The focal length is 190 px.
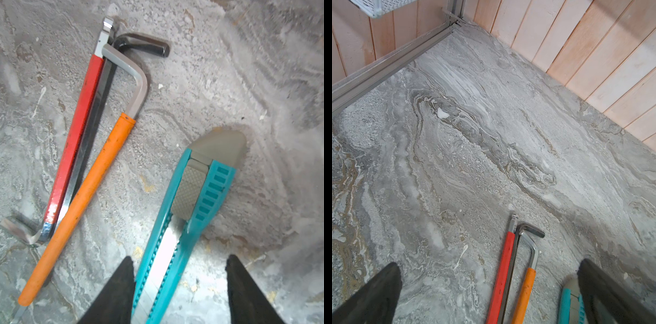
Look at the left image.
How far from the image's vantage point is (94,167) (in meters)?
0.143

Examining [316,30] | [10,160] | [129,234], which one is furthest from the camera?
[10,160]

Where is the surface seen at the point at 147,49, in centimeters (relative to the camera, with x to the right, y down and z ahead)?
(-1.0, -7.4, 13.4)

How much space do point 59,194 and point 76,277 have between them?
6.6 centimetres

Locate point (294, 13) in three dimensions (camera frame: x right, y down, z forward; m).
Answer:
(0.080, -0.084, 0.108)

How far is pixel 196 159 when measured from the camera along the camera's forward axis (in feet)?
0.374

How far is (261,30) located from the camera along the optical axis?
114 mm

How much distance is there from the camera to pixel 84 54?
16.2 cm

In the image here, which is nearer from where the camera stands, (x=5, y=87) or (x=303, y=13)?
(x=303, y=13)

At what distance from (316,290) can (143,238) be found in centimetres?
11.1

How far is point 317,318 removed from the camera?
0.352 ft

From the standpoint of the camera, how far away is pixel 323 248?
0.105 meters

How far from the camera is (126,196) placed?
0.149 metres

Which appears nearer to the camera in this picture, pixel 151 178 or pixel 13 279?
pixel 151 178

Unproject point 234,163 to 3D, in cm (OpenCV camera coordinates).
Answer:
(4.2, 0.1, 11.0)

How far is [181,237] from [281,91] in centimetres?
10.3

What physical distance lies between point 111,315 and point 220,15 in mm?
159

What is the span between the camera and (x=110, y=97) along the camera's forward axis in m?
0.153

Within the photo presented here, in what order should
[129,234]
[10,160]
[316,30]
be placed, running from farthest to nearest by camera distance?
[10,160]
[129,234]
[316,30]

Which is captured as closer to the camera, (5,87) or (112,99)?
(112,99)

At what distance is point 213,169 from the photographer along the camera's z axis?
11.0 centimetres

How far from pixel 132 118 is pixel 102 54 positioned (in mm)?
46

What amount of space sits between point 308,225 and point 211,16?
139 millimetres
